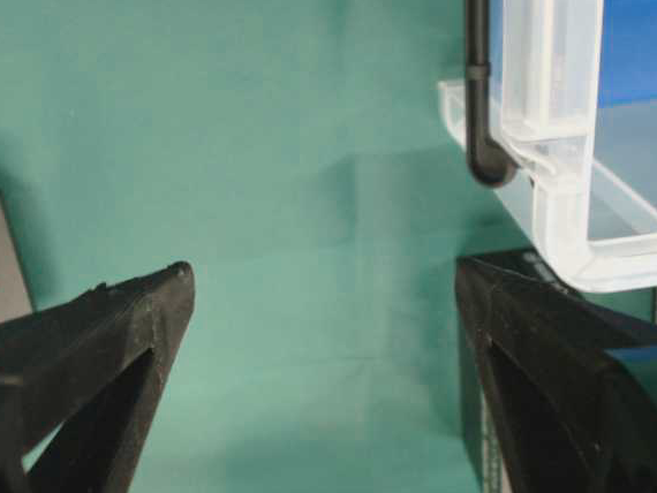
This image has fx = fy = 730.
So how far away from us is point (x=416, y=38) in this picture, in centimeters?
37.3
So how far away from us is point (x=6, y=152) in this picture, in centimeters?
37.2
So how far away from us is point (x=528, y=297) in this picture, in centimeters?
13.1
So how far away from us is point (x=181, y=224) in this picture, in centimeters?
40.2
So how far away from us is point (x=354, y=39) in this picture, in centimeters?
36.9
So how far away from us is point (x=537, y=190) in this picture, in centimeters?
24.8
